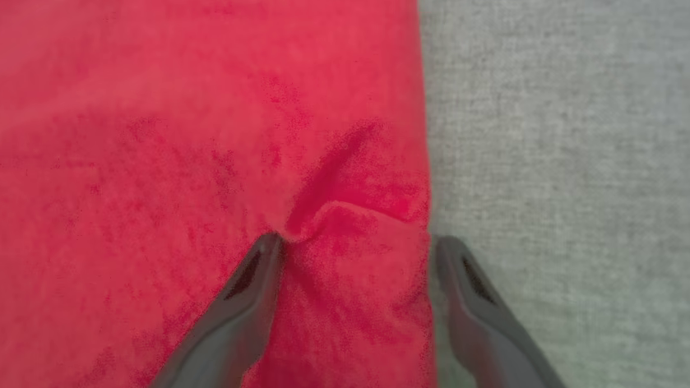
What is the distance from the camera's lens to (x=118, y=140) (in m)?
0.125

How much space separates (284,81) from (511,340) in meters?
0.090

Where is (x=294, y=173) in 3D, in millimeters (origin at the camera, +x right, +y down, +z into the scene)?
(-13, -6, 106)

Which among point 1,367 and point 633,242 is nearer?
point 633,242

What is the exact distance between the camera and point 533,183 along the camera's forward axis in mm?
94

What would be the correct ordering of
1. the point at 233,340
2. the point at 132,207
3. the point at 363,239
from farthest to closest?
1. the point at 132,207
2. the point at 363,239
3. the point at 233,340

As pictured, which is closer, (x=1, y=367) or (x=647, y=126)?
(x=647, y=126)

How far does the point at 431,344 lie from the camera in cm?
8.9

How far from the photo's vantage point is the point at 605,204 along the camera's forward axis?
3.49 inches

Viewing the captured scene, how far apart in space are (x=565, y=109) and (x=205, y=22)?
0.110m

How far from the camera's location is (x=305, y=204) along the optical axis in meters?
0.106

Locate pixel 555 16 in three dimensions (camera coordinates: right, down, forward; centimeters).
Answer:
(5.5, -4.7, 10.5)

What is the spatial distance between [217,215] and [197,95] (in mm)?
37

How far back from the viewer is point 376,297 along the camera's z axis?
0.303 feet

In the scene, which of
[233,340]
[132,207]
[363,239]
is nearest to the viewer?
[233,340]

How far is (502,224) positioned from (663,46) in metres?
0.060

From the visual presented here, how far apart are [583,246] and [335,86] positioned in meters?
0.074

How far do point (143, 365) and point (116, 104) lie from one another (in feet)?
0.253

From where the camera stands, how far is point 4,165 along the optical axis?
13.2cm

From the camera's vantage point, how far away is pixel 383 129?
10.4 centimetres

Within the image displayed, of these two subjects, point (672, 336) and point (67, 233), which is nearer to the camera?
point (672, 336)

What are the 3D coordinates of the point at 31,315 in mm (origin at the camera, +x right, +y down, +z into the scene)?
(-91, 35, 116)

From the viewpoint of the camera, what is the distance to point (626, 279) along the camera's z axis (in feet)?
0.274
